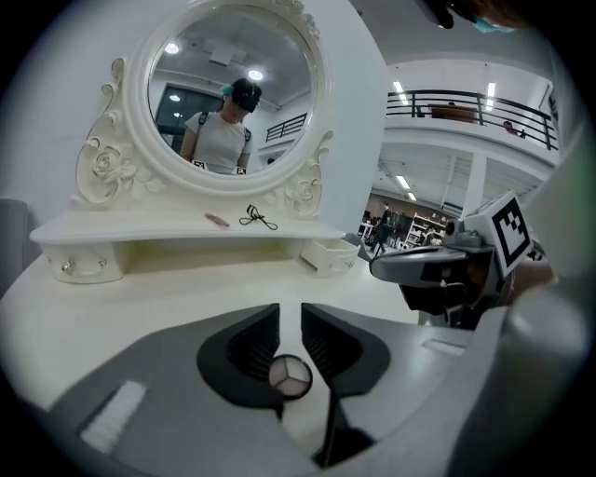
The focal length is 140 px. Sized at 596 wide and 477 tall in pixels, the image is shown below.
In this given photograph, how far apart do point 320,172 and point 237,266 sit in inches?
15.06

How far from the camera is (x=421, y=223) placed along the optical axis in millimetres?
3407

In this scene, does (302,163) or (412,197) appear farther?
(412,197)

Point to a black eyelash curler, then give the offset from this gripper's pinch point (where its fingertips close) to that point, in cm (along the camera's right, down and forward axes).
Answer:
[255,216], offset (-10.0, -10.0, 21.5)

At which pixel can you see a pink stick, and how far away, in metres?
[217, 219], 0.251 metres

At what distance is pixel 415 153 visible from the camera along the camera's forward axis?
79.78 inches

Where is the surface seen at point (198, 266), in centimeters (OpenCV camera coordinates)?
(-19.4, 6.2, 25.1)

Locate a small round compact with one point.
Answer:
(291, 376)

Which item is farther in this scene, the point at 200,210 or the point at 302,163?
the point at 302,163

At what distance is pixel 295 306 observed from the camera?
0.225 meters

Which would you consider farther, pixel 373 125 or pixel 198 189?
pixel 373 125

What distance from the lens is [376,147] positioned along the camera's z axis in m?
0.683

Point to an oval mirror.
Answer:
(229, 88)

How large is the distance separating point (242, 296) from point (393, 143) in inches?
123.82

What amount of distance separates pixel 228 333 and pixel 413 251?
18.6 cm

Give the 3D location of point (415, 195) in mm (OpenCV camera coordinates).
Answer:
(3569, -1212, 3286)

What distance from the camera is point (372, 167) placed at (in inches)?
28.05

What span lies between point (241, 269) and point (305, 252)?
0.169 meters

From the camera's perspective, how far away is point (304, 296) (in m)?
0.256

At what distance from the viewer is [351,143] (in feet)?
1.753

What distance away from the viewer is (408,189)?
3274 millimetres
